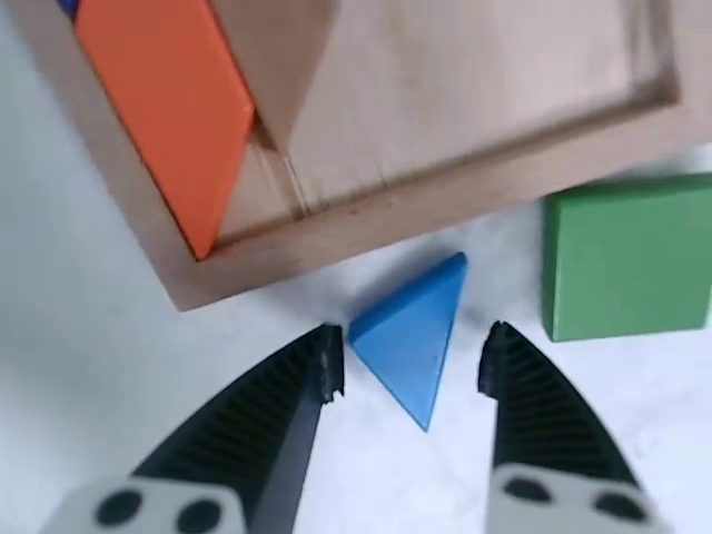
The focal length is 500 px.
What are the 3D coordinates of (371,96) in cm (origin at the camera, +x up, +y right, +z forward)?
(3.5, 0.5, 10.9)

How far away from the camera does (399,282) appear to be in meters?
0.126

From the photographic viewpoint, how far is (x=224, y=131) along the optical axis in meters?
0.102

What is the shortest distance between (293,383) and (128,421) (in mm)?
64

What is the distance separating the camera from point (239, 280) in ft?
0.382

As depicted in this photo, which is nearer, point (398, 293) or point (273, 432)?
point (273, 432)

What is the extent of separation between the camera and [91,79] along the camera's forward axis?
0.329ft

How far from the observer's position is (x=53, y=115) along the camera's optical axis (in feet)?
0.363

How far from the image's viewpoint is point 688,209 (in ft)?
0.353

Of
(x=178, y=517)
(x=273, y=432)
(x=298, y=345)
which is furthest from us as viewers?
(x=298, y=345)

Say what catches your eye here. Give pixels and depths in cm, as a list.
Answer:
- orange parallelogram (168, 111): 10.1 cm
- tan triangle (284, 55): 9.8 cm
- small blue triangle (417, 316): 12.1 cm
- green square (626, 258): 11.2 cm
- square wooden tray (446, 206): 11.3 cm

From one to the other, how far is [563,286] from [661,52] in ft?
0.168

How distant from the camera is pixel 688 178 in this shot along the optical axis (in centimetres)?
11.1

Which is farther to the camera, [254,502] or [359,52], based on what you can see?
[359,52]

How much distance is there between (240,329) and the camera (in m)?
0.131

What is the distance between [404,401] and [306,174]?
0.062m

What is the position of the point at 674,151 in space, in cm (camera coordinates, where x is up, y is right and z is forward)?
(2.3, 6.8, 10.6)

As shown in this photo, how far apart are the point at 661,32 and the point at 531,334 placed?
0.239ft
